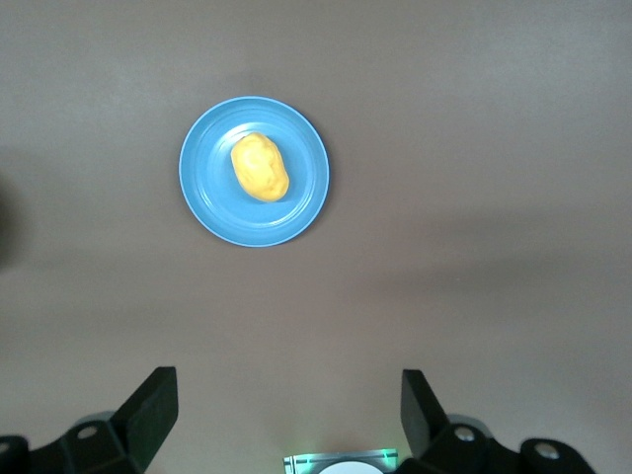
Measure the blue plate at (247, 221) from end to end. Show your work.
True size: about 19.8 cm
Endpoints: (254, 97), (254, 246)
Size in the image = 246 - 97 = 149 px
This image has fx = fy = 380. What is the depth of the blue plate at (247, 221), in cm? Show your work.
Distance from the camera = focal length * true size / size in the image = 380 * 19.8 / 149 = 50.5 cm
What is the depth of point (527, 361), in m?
0.605
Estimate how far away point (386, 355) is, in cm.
60.1
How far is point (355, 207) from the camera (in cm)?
54.2
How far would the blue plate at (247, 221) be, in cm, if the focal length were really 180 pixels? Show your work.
Distance from the camera = focal length * true size / size in the image = 180 * 19.8 / 149 = 23.9 cm
